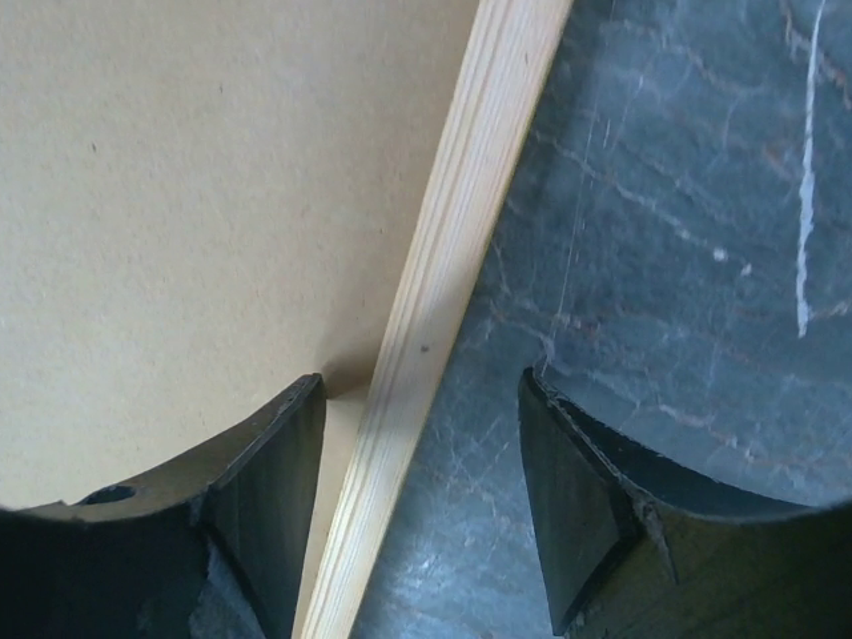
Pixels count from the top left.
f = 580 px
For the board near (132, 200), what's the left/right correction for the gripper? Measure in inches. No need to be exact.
Left: 3 inches.

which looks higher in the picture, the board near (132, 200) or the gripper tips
The board near (132, 200).

